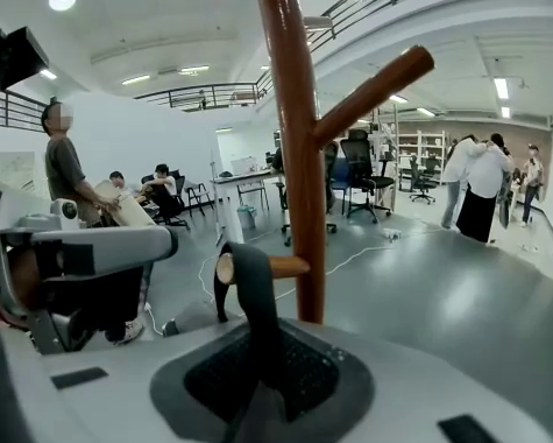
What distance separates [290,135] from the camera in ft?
0.498

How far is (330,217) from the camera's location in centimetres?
277.3

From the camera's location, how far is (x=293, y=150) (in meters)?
0.154

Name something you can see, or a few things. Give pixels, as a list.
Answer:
- low peg [286,267]
- strap [256,320]

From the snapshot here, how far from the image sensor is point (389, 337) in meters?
0.793

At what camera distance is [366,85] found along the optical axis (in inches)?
4.93

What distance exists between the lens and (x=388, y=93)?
122 millimetres
